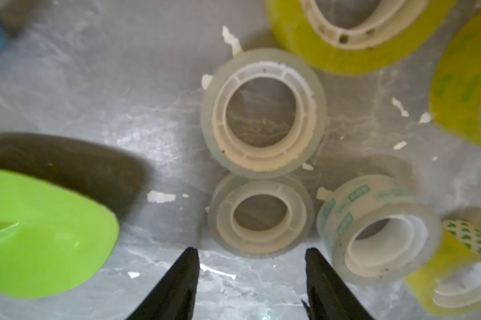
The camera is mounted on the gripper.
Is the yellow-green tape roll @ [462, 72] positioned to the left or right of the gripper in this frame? right
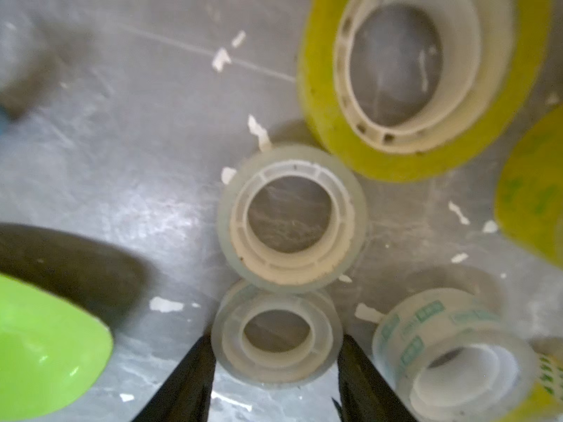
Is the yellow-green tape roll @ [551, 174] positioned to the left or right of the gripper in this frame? right
